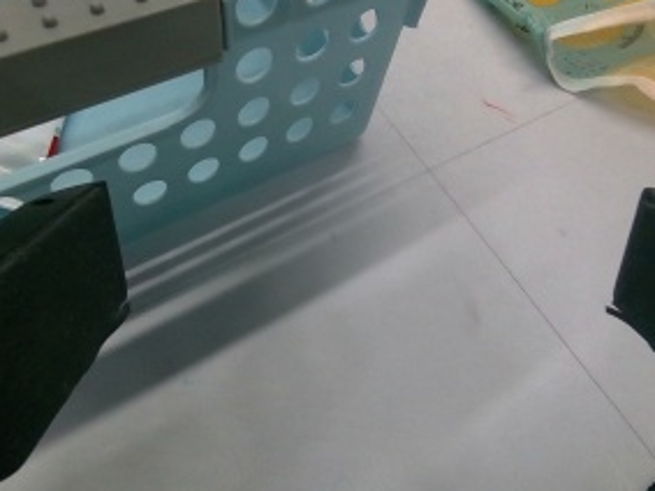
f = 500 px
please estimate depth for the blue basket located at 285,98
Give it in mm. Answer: 128 mm.
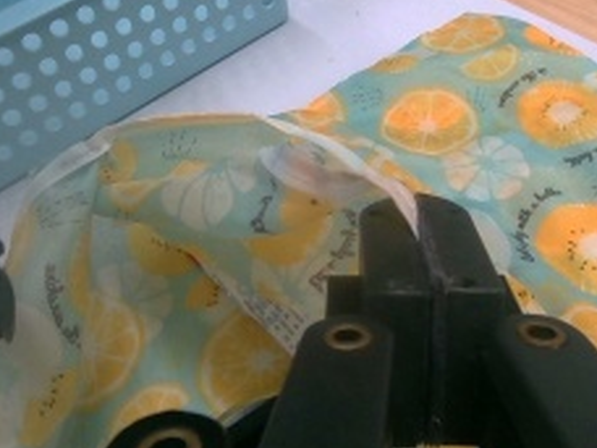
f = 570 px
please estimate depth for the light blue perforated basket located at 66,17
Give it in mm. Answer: 295 mm.
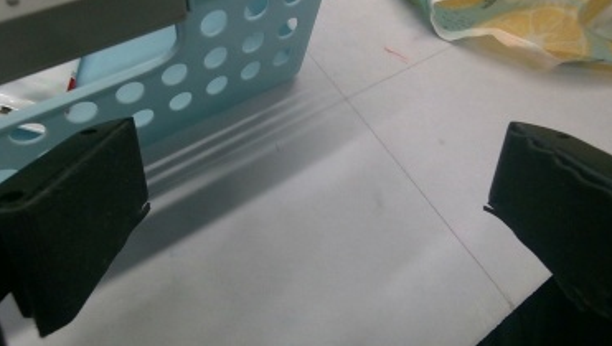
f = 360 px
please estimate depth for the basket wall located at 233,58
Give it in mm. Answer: 126 mm.
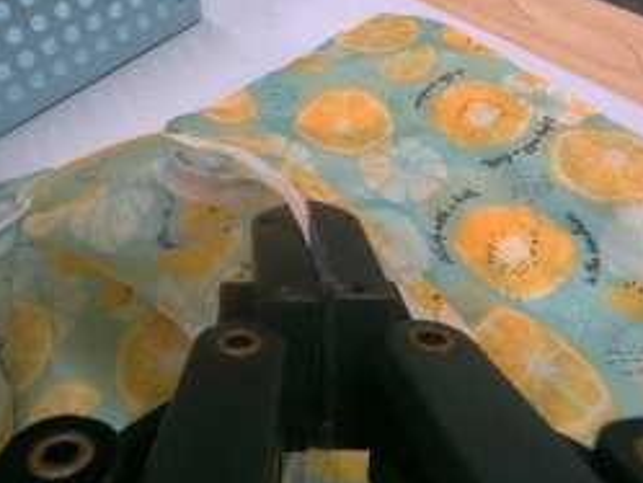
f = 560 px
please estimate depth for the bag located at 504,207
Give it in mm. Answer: 264 mm.
